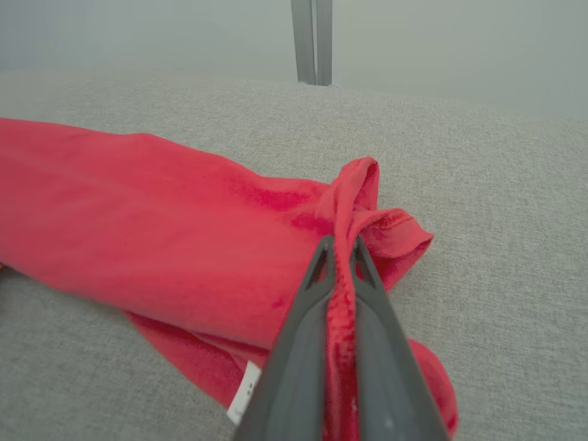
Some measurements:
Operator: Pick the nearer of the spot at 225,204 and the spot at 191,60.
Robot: The spot at 225,204, it seems.
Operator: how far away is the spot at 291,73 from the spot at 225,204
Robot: 568 mm or so.
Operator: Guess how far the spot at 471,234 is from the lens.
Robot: 182 mm.
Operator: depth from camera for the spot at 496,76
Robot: It's roughly 526 mm from the lens.
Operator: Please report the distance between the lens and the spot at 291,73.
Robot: I'd say 658 mm.
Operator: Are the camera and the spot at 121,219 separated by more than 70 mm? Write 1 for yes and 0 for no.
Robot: 1
